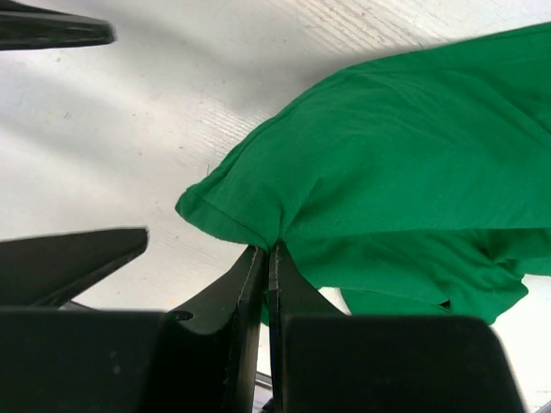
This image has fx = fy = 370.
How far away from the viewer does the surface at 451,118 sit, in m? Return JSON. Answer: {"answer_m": 0.26}
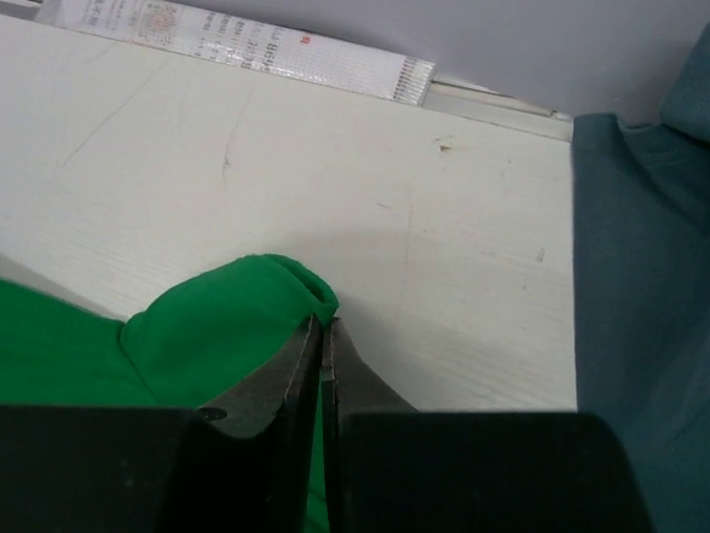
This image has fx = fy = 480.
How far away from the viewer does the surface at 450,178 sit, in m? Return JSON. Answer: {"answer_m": 0.27}
